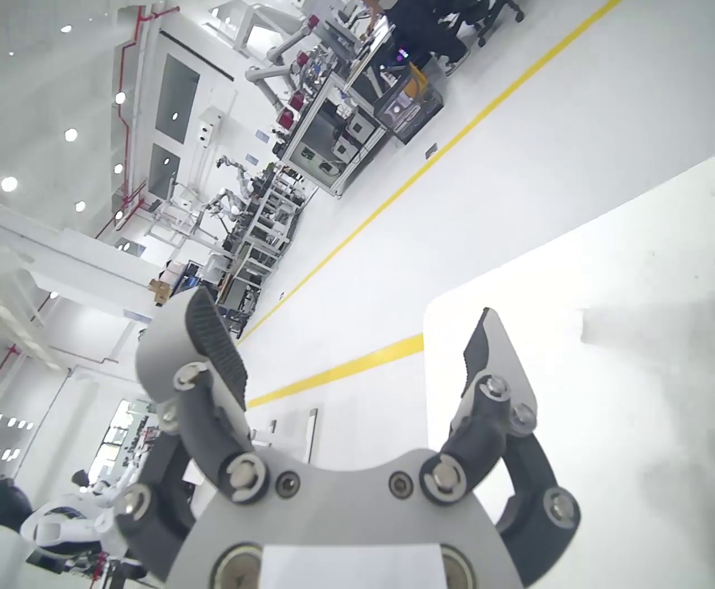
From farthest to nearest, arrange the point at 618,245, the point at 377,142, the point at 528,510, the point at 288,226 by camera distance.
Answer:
the point at 288,226, the point at 377,142, the point at 618,245, the point at 528,510

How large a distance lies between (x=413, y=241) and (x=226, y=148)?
5.43 meters

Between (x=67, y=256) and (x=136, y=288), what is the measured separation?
1188 millimetres

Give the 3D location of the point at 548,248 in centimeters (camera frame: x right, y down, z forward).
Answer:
(32.6, -7.8, 42.1)

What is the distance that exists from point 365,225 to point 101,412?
6.57 m

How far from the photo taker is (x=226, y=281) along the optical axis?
5006 mm

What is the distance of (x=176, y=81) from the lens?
481.7 centimetres

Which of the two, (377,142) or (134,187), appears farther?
(134,187)

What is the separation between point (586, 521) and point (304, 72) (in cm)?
391.9

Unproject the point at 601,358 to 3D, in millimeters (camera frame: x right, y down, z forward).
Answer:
(311, 77, 309)

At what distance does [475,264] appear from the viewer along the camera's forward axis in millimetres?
1293

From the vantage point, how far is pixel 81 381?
5.06 metres

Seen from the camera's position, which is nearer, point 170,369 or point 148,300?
point 170,369

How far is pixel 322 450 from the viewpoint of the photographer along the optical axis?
64.86 inches

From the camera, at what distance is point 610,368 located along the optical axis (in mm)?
297

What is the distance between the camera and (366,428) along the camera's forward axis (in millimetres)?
1433

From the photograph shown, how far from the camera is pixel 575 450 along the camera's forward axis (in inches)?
11.54

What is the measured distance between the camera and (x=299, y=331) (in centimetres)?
276.0

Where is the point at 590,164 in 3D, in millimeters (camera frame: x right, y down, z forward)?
(973, -531, 1000)

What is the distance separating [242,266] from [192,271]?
1137 millimetres

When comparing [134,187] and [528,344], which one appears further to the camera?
[134,187]

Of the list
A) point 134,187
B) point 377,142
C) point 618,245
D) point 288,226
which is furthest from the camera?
point 134,187

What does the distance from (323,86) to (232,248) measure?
338.2 centimetres
